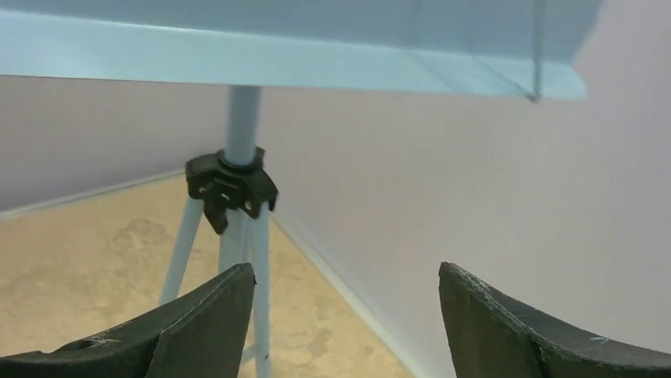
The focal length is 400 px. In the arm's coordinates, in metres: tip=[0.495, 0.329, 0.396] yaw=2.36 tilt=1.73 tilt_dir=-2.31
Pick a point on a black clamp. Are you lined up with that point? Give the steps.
Black clamp: pixel (232, 187)
Going straight down, the gripper lands: below the picture
Gap right in the picture ≈ -0.063 m
Gap up in the picture ≈ 0.115 m
Picture right, in the arm's axes = (cos(yaw), sin(yaw)) = (cos(2.36), sin(2.36)) = (-0.710, 0.704)
Picture up, in the arm's axes = (-sin(yaw), cos(yaw)) = (-0.704, -0.710)
Move = gap right × picture right + gap up × picture up = -0.063 × (-0.710, 0.704) + 0.115 × (-0.704, -0.710) = (-0.036, -0.126) m
New position = tip + move = (0.495, 0.329) + (-0.036, -0.126) = (0.459, 0.203) m
Distance to move = √((-0.036)² + (-0.126)²) = 0.131 m
Lined up (within 0.02 m)? 0.131 ≥ 0.02, so no
